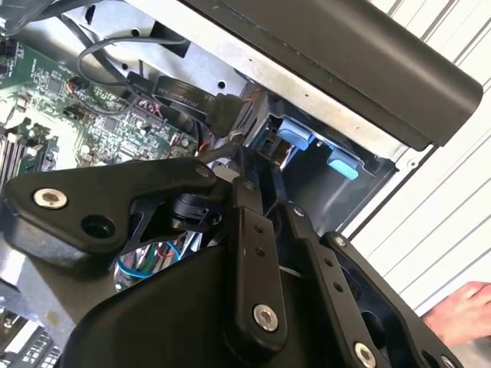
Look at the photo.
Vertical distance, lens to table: 30 cm
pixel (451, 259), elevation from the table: 0 cm
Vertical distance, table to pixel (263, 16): 16 cm
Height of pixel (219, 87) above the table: 9 cm
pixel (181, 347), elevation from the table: 26 cm
